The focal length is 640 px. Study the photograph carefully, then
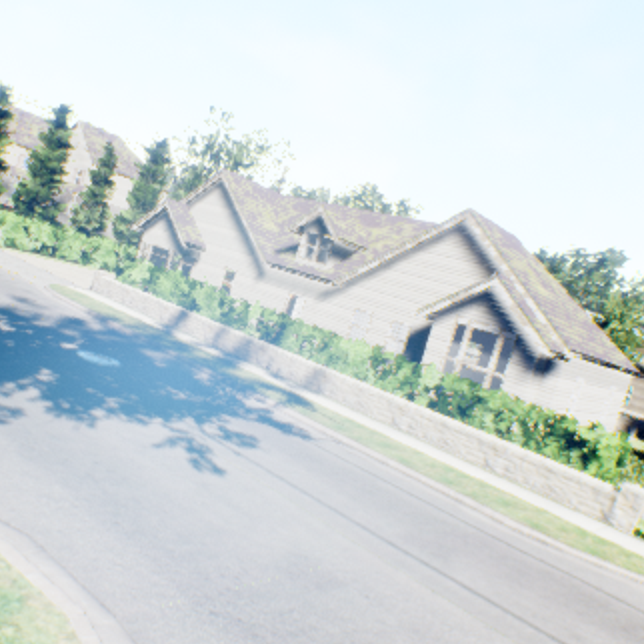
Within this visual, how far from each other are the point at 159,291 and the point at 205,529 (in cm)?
1797

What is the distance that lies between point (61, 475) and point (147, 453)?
1859 mm

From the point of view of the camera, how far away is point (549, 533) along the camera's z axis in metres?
12.0

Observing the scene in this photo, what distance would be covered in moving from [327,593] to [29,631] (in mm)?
3340

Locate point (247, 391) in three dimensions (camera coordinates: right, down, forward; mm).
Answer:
(-1938, 1662, 15685)

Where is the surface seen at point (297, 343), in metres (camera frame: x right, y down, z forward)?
(-0.92, 0.61, 20.13)

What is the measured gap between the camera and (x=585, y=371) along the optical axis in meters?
27.5

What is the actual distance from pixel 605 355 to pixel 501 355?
25.9 feet

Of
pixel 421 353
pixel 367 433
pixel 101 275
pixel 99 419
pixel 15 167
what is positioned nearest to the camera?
pixel 99 419

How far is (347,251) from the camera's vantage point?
32695mm

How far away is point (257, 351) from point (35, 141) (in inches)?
2415

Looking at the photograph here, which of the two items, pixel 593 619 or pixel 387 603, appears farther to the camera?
pixel 593 619

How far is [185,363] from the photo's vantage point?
1703 centimetres

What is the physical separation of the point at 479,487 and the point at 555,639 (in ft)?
19.3

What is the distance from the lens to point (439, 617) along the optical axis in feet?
24.0

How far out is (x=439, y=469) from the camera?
1410 centimetres

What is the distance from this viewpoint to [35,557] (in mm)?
5413

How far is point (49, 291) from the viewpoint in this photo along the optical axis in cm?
2179

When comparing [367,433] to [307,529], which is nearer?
[307,529]

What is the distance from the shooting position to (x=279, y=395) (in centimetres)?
1632

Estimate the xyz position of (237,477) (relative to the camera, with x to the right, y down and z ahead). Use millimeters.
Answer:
(-1303, 2246, 9369)

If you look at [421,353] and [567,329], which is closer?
[567,329]

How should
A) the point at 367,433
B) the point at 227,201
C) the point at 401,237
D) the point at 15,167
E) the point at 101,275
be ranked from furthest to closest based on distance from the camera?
the point at 15,167
the point at 227,201
the point at 401,237
the point at 101,275
the point at 367,433
